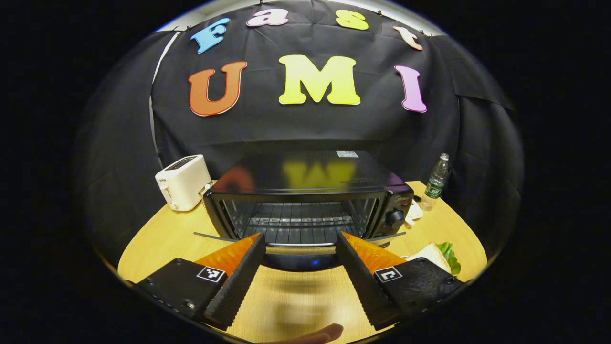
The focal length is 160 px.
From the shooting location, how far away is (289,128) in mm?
576

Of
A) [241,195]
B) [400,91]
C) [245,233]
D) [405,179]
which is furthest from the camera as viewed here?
[405,179]

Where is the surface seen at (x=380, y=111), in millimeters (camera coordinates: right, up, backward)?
(321, 302, -531)

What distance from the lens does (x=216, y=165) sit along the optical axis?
0.614m

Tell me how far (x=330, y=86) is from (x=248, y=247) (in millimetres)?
644

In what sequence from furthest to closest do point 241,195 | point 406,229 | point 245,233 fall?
point 406,229 → point 245,233 → point 241,195

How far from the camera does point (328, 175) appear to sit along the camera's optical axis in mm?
233

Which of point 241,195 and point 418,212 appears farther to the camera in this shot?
point 418,212

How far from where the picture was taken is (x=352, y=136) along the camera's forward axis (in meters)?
0.581

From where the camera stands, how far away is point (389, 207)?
193 mm

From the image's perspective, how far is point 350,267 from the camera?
98mm

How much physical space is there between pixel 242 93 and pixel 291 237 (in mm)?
617

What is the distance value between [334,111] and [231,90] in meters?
0.446

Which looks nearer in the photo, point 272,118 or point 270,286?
point 270,286

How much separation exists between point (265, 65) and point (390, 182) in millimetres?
670

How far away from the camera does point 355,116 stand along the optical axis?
1.814 ft

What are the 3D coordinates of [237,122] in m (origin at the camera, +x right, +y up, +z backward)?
(-0.271, 0.248, -0.554)

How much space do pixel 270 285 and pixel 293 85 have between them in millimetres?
713

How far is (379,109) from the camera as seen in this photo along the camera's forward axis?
528mm

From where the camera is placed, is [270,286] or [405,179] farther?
[405,179]

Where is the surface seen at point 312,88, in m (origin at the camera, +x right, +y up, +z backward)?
(0.037, 0.393, -0.520)

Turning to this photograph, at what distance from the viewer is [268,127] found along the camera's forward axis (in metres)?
0.571

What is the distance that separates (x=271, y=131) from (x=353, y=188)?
48.3cm
